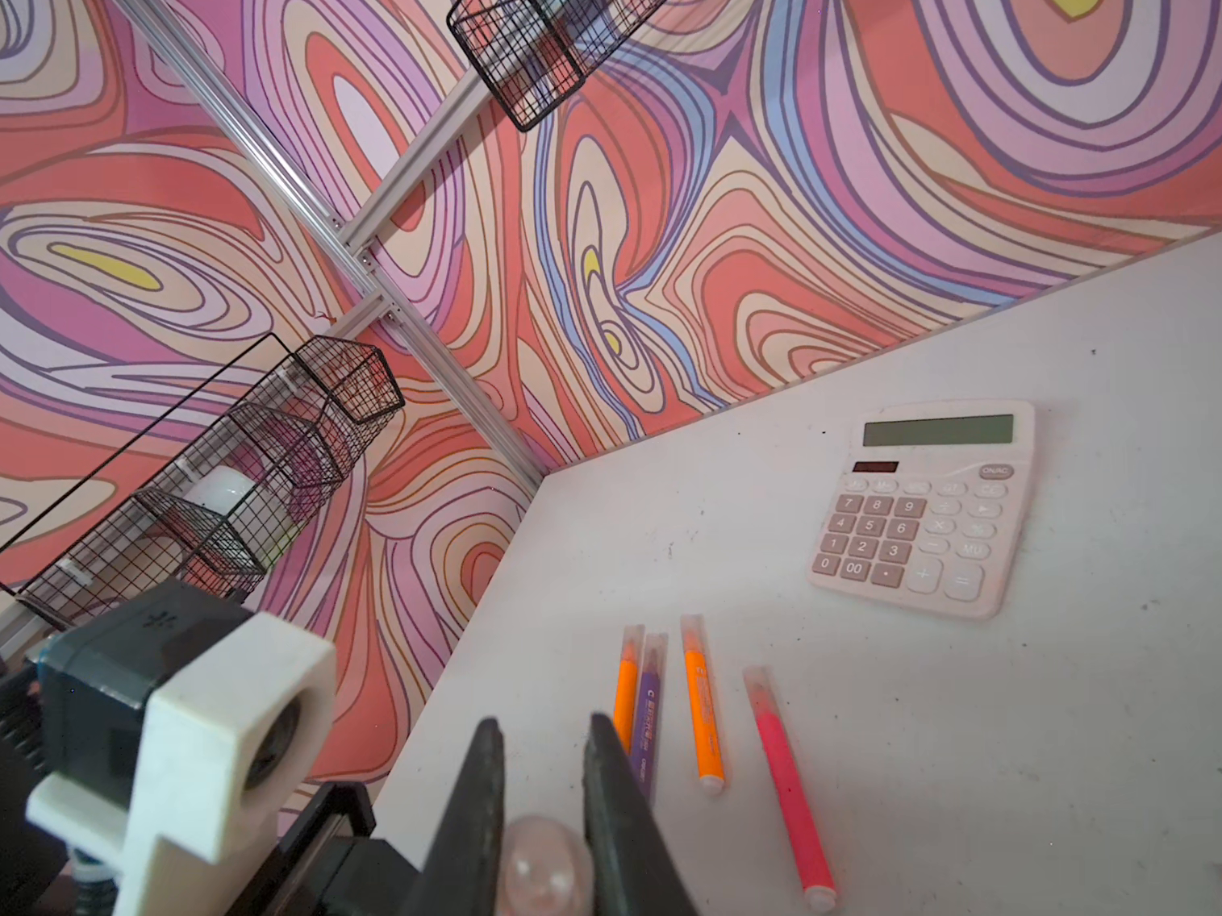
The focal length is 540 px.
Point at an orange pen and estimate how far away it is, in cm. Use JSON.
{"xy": [705, 724], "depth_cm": 37.8}
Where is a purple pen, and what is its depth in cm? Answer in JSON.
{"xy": [645, 720], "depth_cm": 41.7}
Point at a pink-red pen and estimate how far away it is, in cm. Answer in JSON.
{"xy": [818, 881], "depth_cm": 27.5}
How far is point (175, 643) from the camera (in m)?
0.108
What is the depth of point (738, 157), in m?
0.546
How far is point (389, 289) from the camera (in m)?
0.836
